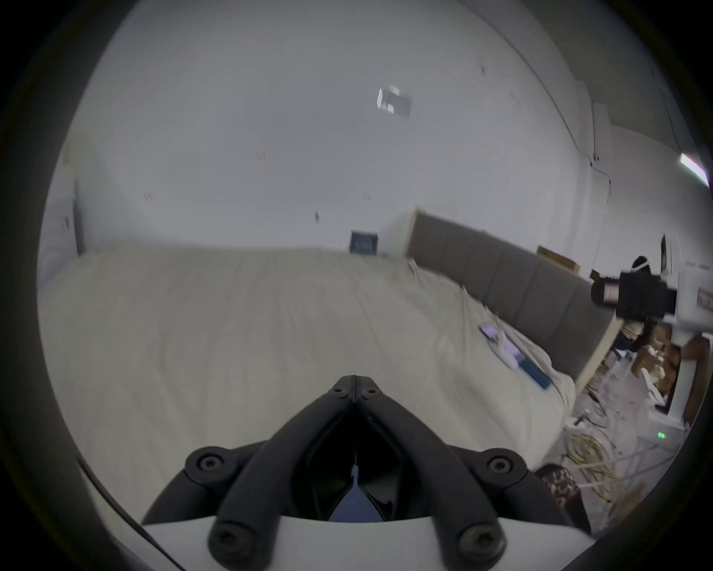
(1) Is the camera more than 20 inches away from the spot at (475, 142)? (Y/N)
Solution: Y
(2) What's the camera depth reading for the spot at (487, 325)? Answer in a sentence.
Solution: The image puts the spot at (487, 325) at a depth of 26.1 inches.
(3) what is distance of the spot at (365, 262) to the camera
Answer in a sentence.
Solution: Relative to the camera, the spot at (365, 262) sits at a depth of 42.1 inches.
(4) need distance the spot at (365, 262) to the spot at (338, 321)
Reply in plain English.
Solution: Straight-line distance, the spot at (365, 262) to the spot at (338, 321): 21.9 inches.
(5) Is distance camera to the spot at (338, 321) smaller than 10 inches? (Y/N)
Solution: N
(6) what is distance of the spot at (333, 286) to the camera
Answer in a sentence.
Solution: The spot at (333, 286) is at a depth of 29.5 inches.
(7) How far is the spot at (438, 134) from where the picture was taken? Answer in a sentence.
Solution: The spot at (438, 134) has a depth from the camera of 43.4 inches.
